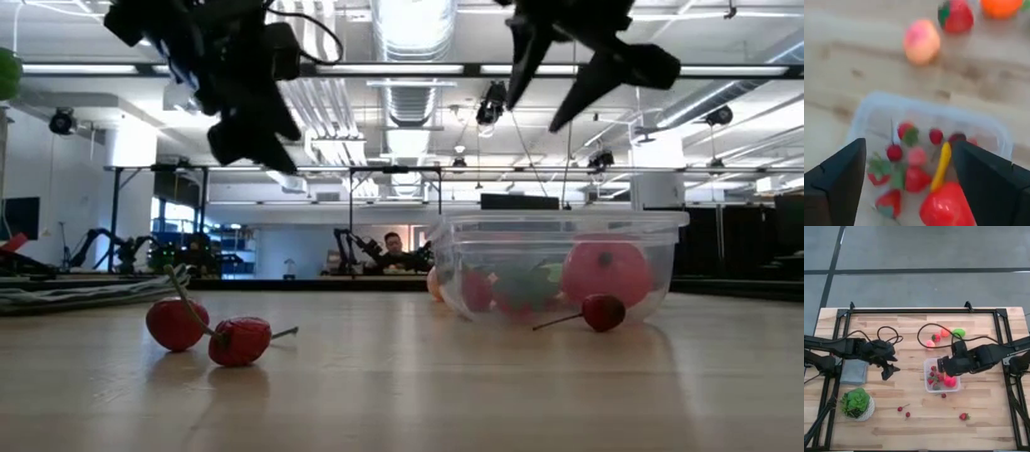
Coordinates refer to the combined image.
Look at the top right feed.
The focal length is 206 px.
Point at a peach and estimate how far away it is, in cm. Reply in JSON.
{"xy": [921, 40], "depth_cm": 26.7}
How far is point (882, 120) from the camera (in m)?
0.31
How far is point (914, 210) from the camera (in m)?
0.27
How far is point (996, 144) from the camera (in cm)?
25.5
